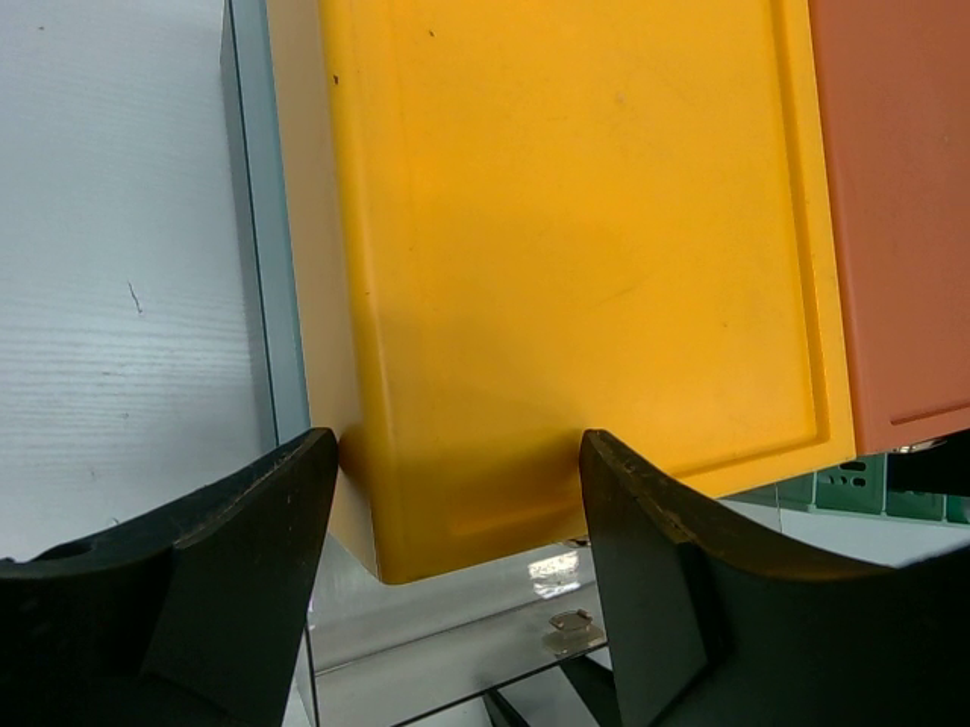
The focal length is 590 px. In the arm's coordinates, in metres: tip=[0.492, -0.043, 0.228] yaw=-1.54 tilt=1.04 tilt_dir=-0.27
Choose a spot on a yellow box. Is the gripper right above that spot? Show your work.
Yellow box: at (576, 227)
Spot straight below the gripper: (456, 440)
Offset right in the image: about 0.023 m
Offset up in the image: about 0.052 m
Image right, in the arm's axes = (cos(yaw), sin(yaw)) = (cos(-1.54), sin(-1.54)) = (0.031, -1.000)
Image up, in the arm's axes = (-sin(yaw), cos(yaw)) = (1.000, 0.031)
Move = offset right * image right + offset up * image up = 0.023 * (0.031, -1.000) + 0.052 * (1.000, 0.031) = (0.053, -0.021) m
New position = tip + move = (0.492, -0.043) + (0.053, -0.021) = (0.545, -0.064) m
Length of the move = sqrt(0.053^2 + (-0.021)^2) = 0.057 m
Lined up (within 0.02 m)? 0.057 >= 0.02, so no
